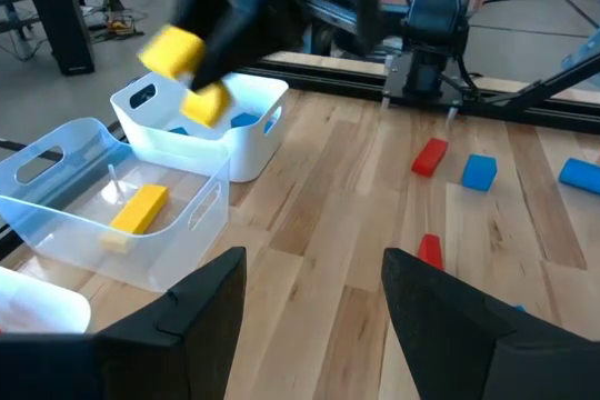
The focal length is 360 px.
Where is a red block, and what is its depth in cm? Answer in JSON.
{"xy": [427, 160], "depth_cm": 45.7}
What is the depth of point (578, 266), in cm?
34.5
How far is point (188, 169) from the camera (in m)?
0.451
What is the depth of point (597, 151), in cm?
50.2
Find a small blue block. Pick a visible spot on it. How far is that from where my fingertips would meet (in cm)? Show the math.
Where the fingertips would meet: at (321, 266), depth: about 11.0 cm
Small blue block: at (481, 170), depth: about 42.5 cm
Ahead = object depth - fingertip depth = 42.5 - 11.0 = 31.5 cm
Right of the fingertips: about 22.0 cm
Down from the fingertips: about -5.8 cm
Distance = sqrt(ahead^2 + right^2 + down^2) = sqrt(31.5^2 + 22.0^2 + (-5.8)^2) = 38.9 cm
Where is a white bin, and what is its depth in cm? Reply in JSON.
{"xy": [146, 103], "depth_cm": 48.5}
